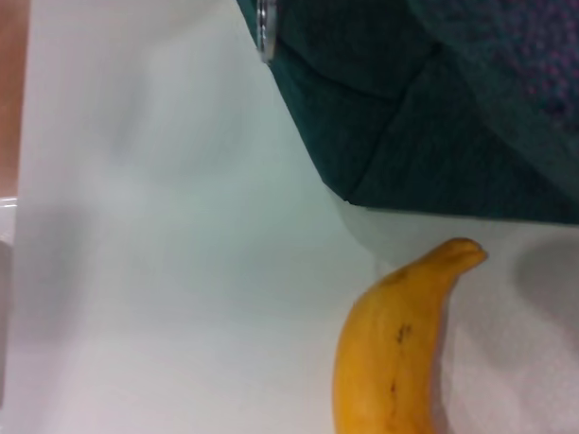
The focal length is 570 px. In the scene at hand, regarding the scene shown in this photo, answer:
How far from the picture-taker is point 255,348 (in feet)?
0.944

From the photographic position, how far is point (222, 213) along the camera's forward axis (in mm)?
308

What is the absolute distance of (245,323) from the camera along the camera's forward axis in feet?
0.956

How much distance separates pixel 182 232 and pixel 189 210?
12 mm

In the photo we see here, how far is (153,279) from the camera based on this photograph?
30.6 cm

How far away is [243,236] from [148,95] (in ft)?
0.338

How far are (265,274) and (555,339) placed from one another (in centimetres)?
14.0

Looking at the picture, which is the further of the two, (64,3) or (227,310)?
(64,3)

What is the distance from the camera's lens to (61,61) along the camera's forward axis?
0.349m

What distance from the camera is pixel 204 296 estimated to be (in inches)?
11.76

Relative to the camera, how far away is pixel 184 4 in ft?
1.128

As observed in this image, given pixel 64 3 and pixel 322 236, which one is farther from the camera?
pixel 64 3

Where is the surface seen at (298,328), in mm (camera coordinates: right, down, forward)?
(5, 56, 287)

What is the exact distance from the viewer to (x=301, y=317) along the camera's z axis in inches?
11.33

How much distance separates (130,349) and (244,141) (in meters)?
0.125

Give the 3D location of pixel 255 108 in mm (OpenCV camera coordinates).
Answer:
(-19, -61, 320)
